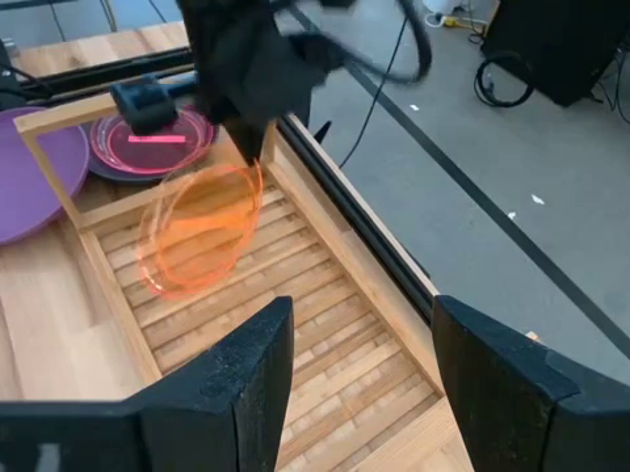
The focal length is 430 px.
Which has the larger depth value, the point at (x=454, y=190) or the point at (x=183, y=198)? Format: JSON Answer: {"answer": "point at (x=454, y=190)"}
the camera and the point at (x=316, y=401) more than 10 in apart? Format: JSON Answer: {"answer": true}
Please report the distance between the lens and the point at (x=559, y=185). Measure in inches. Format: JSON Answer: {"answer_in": 77.2}
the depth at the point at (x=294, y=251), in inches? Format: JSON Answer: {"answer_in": 20.5}
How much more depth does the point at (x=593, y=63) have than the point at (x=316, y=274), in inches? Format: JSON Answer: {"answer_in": 64.9}
